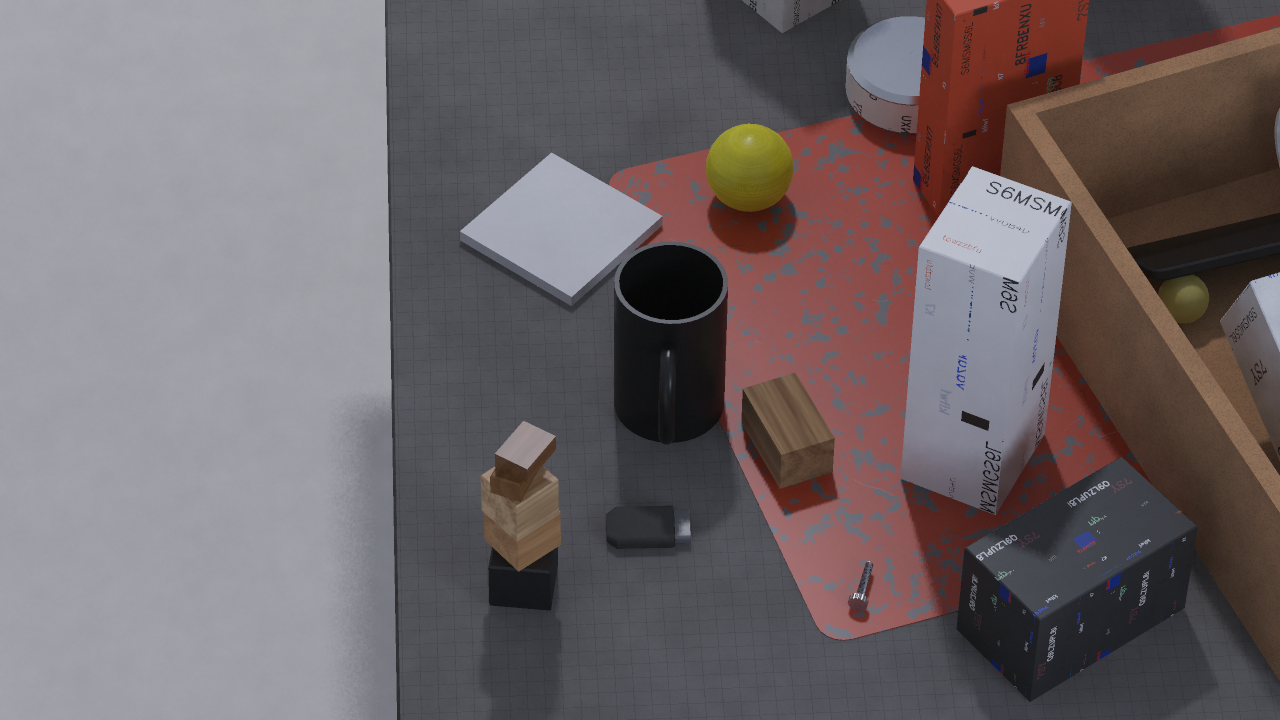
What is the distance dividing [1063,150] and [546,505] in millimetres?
442

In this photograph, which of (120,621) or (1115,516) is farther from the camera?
(120,621)

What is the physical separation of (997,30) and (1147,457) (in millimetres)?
284

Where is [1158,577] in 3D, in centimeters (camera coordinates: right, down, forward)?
(30.4, 12.7, 249.4)

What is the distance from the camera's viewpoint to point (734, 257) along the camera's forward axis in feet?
8.97

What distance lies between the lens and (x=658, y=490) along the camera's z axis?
2.60 m

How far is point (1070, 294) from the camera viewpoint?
2.65 m

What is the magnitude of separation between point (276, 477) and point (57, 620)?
0.23 metres

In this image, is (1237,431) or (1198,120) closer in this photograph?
(1237,431)

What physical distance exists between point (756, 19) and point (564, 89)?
5.79 inches

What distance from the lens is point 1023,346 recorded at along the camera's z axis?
2.50 meters

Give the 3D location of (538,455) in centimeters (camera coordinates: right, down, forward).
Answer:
(-5.8, 5.5, 244.8)

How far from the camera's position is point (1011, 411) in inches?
99.63

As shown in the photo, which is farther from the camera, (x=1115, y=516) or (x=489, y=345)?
(x=489, y=345)

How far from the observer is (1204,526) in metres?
2.55

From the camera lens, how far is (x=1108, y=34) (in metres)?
2.88

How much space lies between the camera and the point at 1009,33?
2662 millimetres
